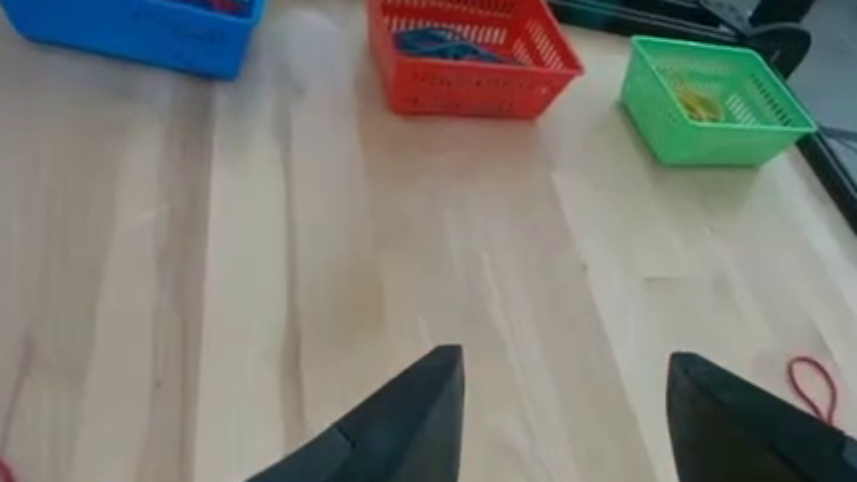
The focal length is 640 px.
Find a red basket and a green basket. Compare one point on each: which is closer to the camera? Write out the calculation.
Red basket: at (496, 12), depth ≈ 53.8 cm
Green basket: at (725, 78), depth ≈ 62.2 cm
Comparison: 53.8 < 62.2
Closer to the camera: red basket
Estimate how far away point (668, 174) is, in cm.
53.8
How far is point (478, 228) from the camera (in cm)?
42.8
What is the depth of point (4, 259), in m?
0.308
